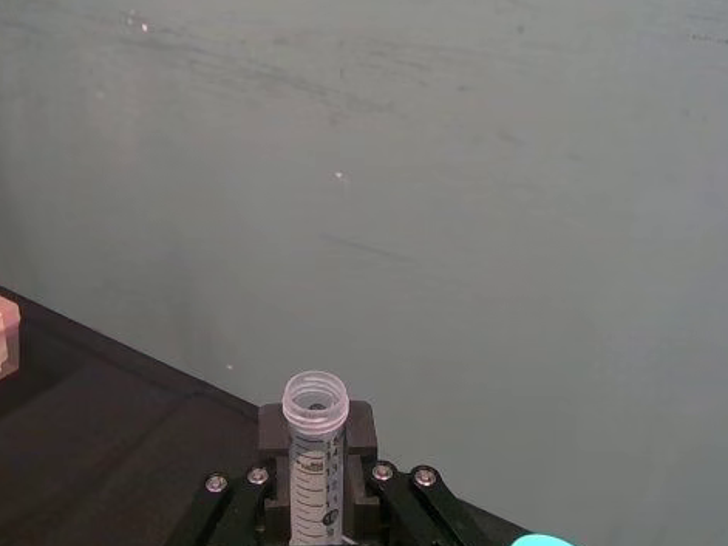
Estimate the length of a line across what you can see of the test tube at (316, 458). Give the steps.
True size ≈ 1.3 cm
Edge pixels: (289, 458), (342, 458)
Size in the image = 342 - 289 = 53 px
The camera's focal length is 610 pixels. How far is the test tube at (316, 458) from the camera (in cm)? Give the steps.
Distance from the camera = focal length · true size / size in the image = 610 · 1.3 / 53 = 15.0 cm
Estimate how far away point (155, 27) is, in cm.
80.6
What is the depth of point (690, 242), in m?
0.583
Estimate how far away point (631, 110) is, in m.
0.574
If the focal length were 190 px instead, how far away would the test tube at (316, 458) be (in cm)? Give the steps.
Distance from the camera = focal length · true size / size in the image = 190 · 1.3 / 53 = 4.7 cm
